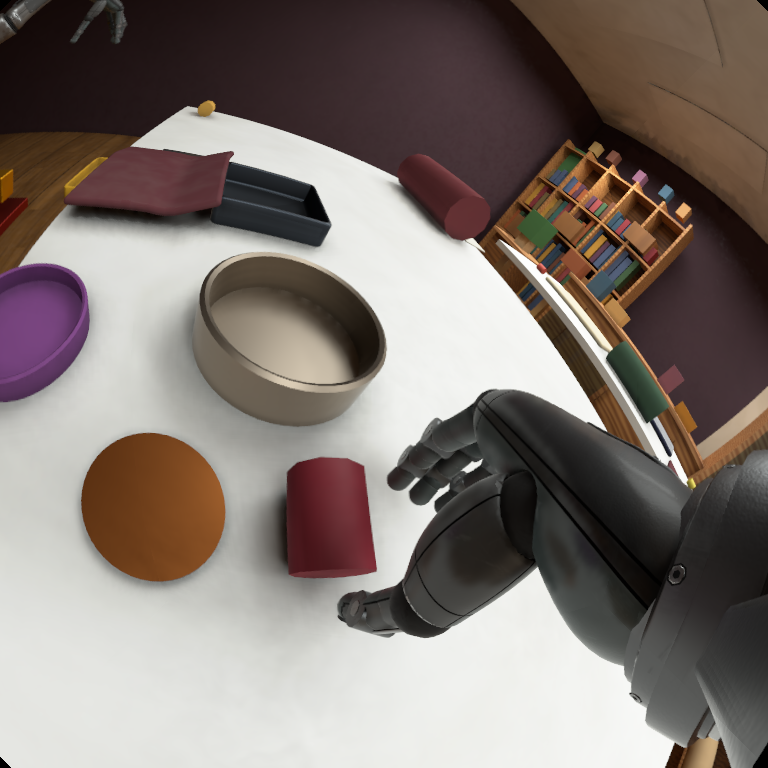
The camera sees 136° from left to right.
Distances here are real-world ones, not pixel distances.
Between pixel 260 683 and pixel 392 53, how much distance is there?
156.25 inches

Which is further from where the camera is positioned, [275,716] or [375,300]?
[375,300]

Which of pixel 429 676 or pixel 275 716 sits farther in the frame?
pixel 429 676

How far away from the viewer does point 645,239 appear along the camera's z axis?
2418 mm

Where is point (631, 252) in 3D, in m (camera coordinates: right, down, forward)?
(2.720, -1.445, 2.605)

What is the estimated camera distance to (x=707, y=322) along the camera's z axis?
7.474 feet

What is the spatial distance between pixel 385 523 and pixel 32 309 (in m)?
0.369

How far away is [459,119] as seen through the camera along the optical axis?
2834 mm

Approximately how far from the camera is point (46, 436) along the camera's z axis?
13.1 cm

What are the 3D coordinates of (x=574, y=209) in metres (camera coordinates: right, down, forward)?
(2.370, -2.171, 3.116)

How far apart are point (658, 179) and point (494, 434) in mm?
5086

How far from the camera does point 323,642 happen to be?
16.2 cm

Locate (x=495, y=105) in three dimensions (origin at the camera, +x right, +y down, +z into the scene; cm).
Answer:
(135.1, -337.5, 271.1)

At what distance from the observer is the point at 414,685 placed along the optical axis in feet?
0.536

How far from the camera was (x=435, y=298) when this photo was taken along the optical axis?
579mm

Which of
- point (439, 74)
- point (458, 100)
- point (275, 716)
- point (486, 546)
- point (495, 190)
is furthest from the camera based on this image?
point (495, 190)

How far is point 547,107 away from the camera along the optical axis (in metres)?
2.760

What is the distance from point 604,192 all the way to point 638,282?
4.653 feet

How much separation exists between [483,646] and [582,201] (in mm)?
4432

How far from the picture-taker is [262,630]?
0.488 feet

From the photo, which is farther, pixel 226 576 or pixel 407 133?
pixel 407 133

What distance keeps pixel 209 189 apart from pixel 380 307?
0.292 meters

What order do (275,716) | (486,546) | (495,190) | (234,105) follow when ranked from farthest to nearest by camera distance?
1. (495,190)
2. (234,105)
3. (275,716)
4. (486,546)
